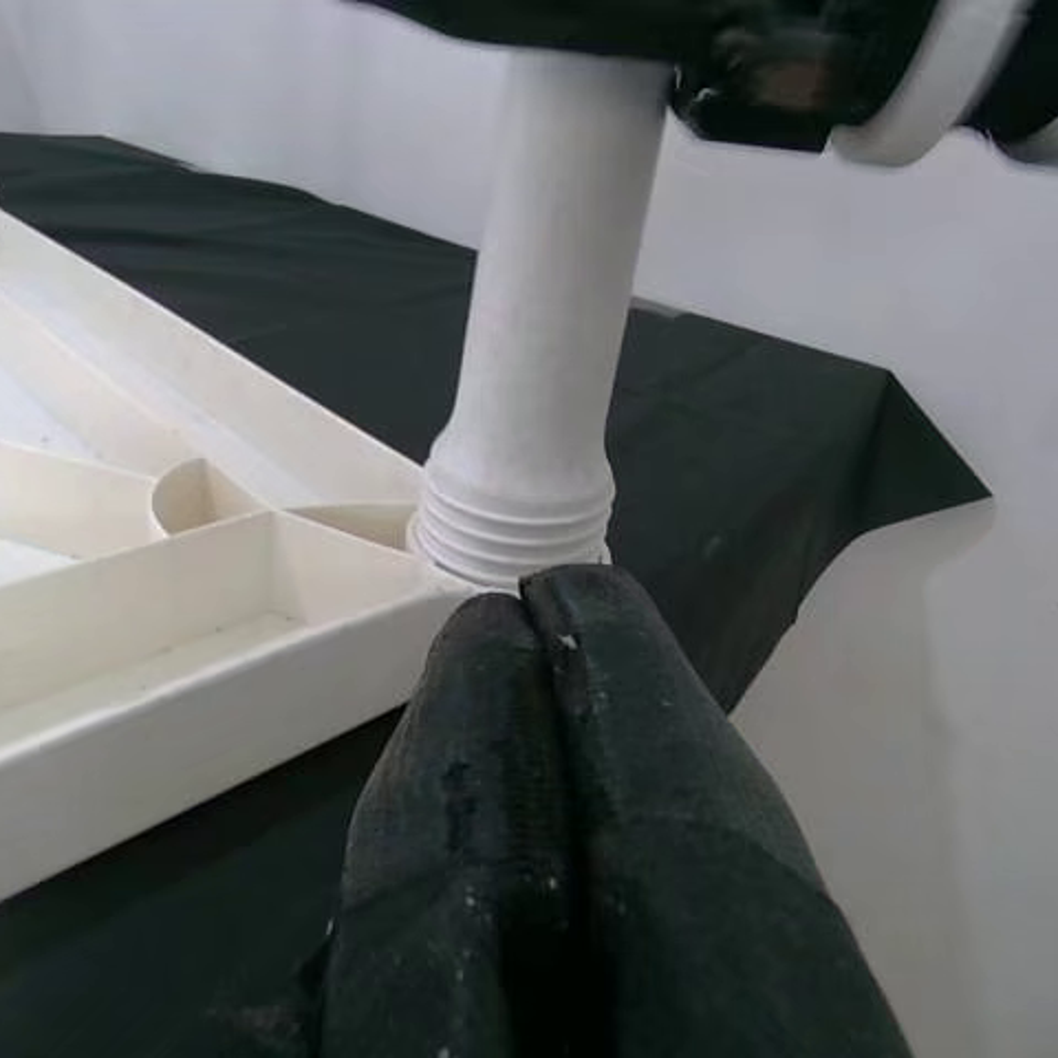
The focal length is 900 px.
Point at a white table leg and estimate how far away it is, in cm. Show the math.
Pixel: (519, 486)
Edge pixels: (473, 307), (623, 334)
Span in pixels = √((623 - 473)² + (334 - 307)²) = 152 px
True span ≈ 3.9 cm
Distance from the camera = focal length × true span / span in pixels = 900 × 3.9 / 152 = 23.1 cm
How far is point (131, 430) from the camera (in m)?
0.318
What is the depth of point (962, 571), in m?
0.590
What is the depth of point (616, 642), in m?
0.076
